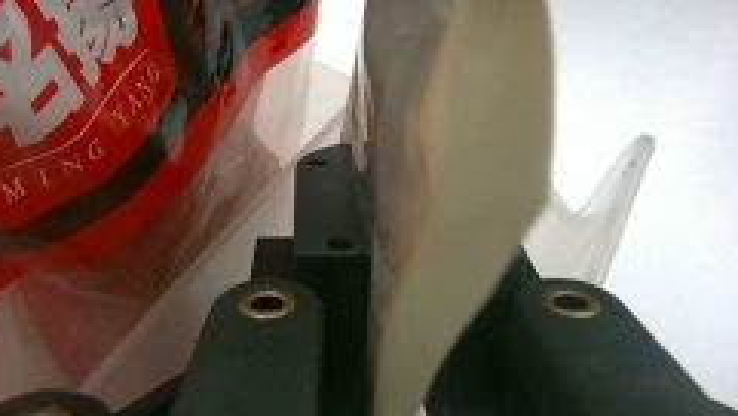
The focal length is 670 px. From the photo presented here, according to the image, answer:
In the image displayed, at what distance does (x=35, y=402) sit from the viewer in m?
0.063

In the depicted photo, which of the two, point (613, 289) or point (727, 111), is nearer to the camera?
point (613, 289)

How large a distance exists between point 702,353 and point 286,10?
0.168 m

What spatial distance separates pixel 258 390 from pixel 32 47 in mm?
50

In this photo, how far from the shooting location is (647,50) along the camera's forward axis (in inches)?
12.57

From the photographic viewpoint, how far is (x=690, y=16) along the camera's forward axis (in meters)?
0.346

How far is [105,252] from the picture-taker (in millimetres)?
104

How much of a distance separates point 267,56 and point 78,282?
0.189 ft

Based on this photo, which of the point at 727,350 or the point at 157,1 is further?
the point at 727,350

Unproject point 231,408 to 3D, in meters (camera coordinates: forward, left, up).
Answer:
(0.061, 0.013, -0.019)

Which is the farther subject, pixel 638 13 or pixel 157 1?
pixel 638 13

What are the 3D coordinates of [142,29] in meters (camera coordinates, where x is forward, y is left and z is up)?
(0.097, 0.033, 0.026)

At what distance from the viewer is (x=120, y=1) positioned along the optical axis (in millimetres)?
91

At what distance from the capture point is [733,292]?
23.1 cm

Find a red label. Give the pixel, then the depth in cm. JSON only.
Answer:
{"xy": [35, 65], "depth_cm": 8.0}

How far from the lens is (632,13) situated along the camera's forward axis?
1.111 feet

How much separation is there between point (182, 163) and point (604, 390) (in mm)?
78

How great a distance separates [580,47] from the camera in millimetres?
311
